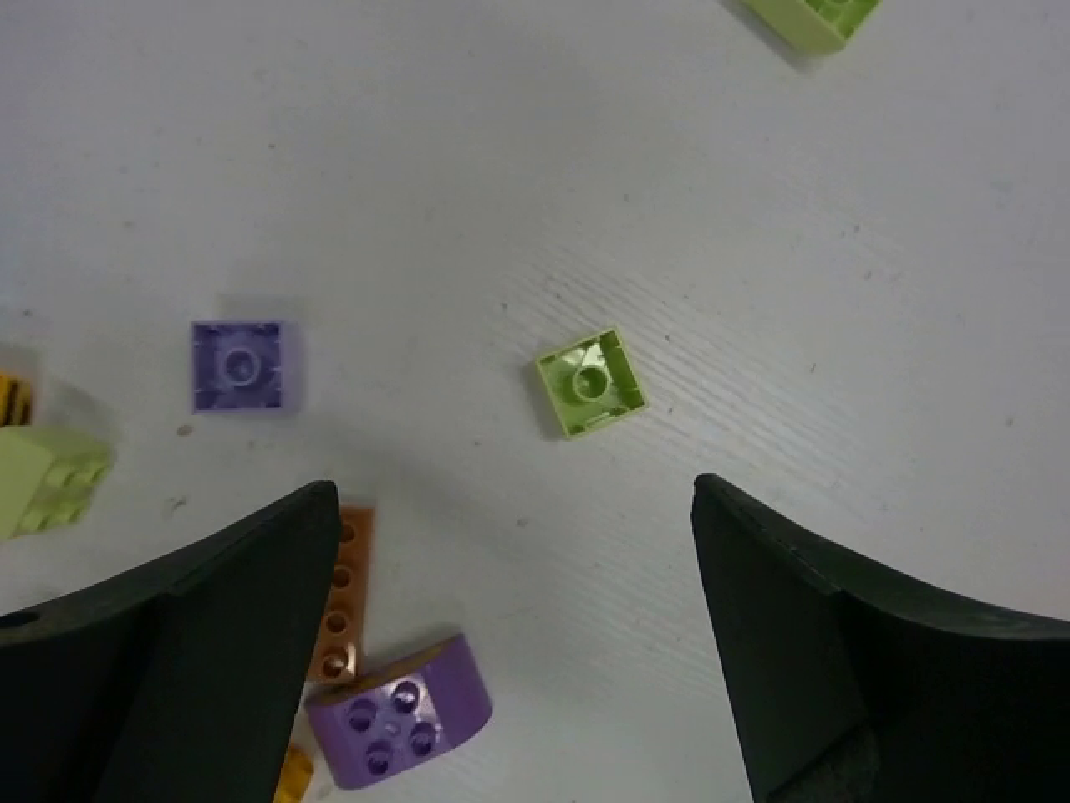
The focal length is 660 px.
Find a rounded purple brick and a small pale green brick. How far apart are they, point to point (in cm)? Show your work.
Rounded purple brick: pixel (398, 720), depth ≈ 22.6 cm
Small pale green brick: pixel (591, 380), depth ≈ 23.3 cm
Offset across the image ≈ 13.5 cm
Depth offset = 23.3 − 22.6 = 0.7 cm
Distance = √(offset across the image² + depth offset²) = √(13.5² + 0.7²) = 13.5 cm
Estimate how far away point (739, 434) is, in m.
0.258
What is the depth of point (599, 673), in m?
0.252
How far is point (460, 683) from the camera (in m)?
0.236
